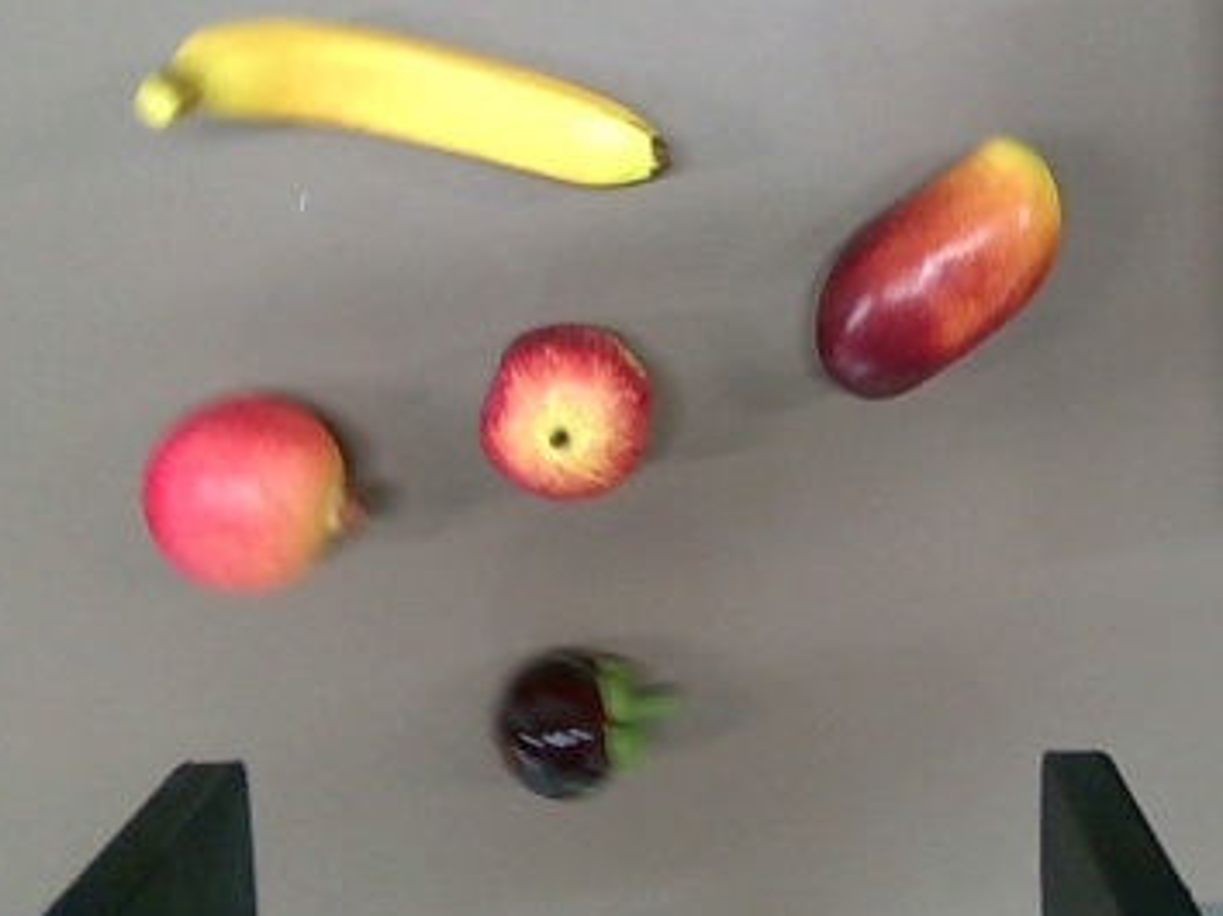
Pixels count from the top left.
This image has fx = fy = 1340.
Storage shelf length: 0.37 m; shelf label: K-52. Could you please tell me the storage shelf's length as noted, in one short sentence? The storage shelf's length is noted as 0.37 m.
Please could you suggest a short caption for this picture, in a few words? Five colourful fruits spread apart
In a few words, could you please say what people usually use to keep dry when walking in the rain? An umbrella or a raincoat
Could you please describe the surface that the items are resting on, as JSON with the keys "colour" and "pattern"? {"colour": "greyish brown", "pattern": "plain"}
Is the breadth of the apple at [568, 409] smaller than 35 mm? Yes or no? No.
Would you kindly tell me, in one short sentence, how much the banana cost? I can't tell what the banana cost from a photo.
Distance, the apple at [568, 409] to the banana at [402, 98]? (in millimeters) 135 mm.
